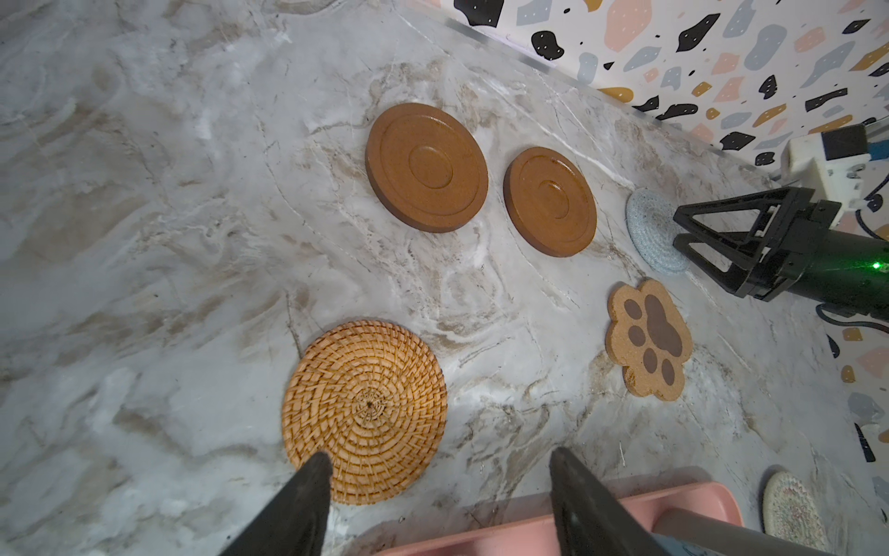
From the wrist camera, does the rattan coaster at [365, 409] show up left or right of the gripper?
Left.
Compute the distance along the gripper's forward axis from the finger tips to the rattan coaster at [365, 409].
8.5cm.
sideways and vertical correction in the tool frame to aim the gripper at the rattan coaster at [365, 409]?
Left 4.8cm; down 6.8cm.
